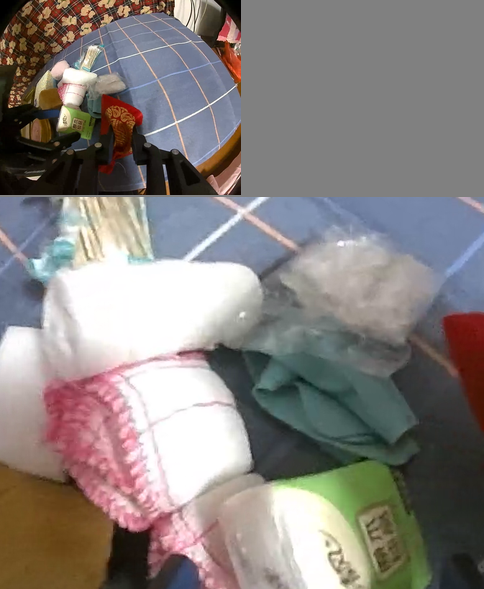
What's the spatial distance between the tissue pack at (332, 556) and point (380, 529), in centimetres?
2.6cm

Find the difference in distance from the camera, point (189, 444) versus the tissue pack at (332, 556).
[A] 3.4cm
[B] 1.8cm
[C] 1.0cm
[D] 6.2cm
[A] 3.4cm

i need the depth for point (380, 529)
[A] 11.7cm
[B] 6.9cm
[A] 11.7cm

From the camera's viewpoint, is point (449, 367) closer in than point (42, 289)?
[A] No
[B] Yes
[B] Yes

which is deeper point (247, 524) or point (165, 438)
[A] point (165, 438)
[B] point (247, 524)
[A] point (165, 438)

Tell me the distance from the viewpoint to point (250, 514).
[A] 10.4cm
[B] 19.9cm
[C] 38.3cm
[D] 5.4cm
[A] 10.4cm

